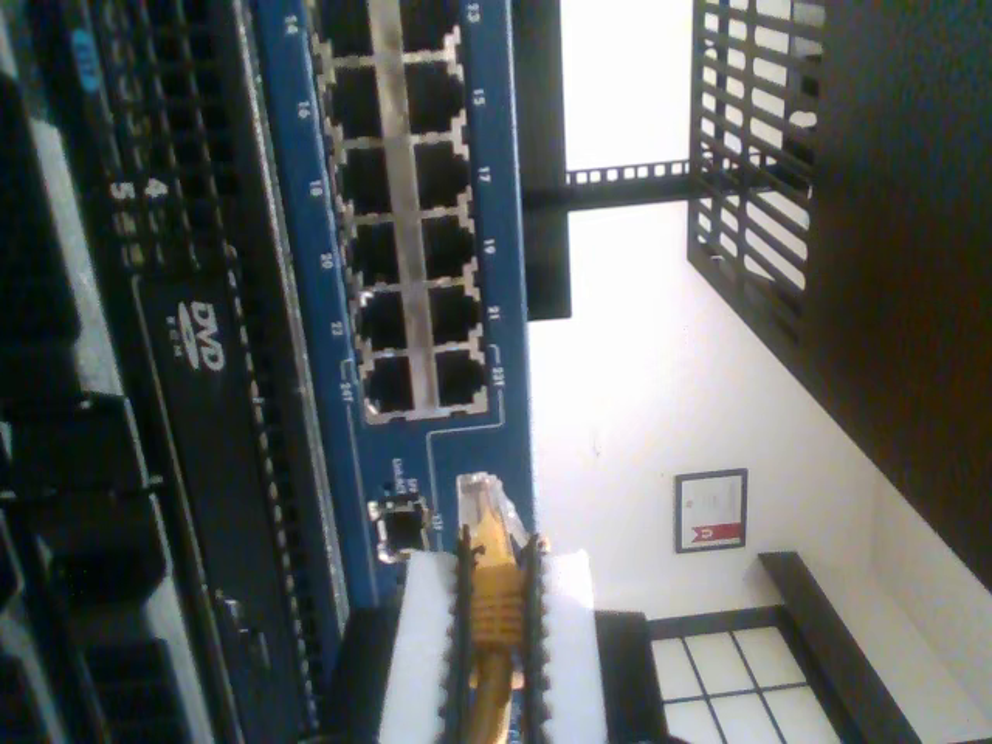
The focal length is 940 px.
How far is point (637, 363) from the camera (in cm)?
405.4
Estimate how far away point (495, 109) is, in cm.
16.9
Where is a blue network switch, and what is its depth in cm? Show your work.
Position in the image: (394, 132)
Opposite edges: (301, 304), (522, 290)
Size in the image = sqrt((522 - 301)^2 + (304 - 290)^2) = 221 px
Real size ≈ 4.2 cm
Depth = focal length * real size / size in the image = 940 * 4.2 / 221 = 17.9 cm
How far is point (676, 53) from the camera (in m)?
2.63
